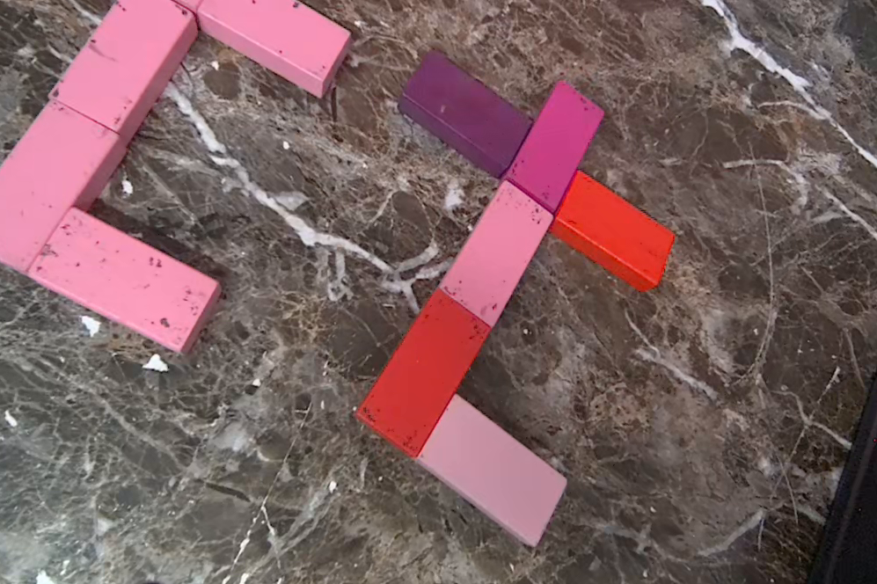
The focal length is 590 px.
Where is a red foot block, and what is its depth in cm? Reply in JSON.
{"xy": [412, 392], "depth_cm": 24.6}
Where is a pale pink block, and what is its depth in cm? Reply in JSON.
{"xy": [471, 450], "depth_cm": 24.6}
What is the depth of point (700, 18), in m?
0.356
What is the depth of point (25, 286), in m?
0.229
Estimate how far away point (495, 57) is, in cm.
31.0
